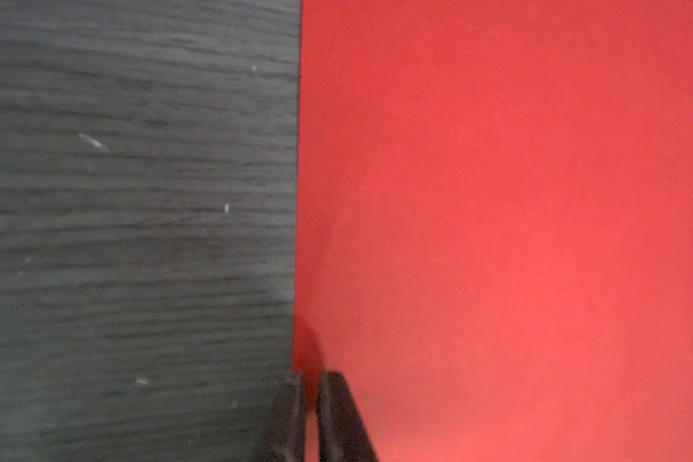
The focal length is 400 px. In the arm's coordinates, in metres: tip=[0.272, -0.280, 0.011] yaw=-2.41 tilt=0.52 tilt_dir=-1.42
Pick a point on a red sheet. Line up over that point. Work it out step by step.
Red sheet: pixel (584, 284)
Spot straight below the gripper: (303, 399)
Offset right in the picture ~ 0.075 m
Offset up in the picture ~ 0.022 m
Picture right, in the arm's axes = (cos(yaw), sin(yaw)) = (cos(-2.41), sin(-2.41)) = (-0.744, -0.668)
Picture up, in the arm's axes = (-sin(yaw), cos(yaw)) = (0.668, -0.744)
Move = offset right * picture right + offset up * picture up = 0.075 * (-0.744, -0.668) + 0.022 * (0.668, -0.744) = (-0.041, -0.066) m
New position = tip + move = (0.272, -0.280) + (-0.041, -0.066) = (0.231, -0.346) m
Length of the move = sqrt((-0.041)**2 + (-0.066)**2) = 0.078 m
Lined up to begin with (within 0.02 m)? 0.078 >= 0.02, so no
